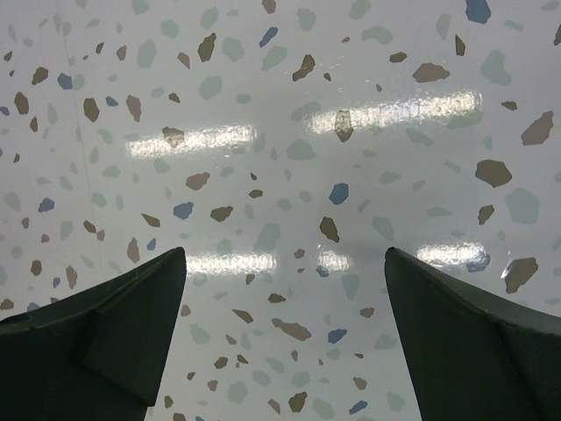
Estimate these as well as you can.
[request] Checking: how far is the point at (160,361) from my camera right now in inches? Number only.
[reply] 5
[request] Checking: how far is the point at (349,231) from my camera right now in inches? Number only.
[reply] 9
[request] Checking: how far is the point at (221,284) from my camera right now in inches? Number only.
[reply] 11
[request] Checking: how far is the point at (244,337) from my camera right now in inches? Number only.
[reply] 11
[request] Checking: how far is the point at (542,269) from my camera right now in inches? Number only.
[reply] 8
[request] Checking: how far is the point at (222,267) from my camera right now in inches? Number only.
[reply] 10
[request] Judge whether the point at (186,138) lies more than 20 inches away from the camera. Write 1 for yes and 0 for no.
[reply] 0
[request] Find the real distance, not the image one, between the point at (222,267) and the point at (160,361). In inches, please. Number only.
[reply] 6
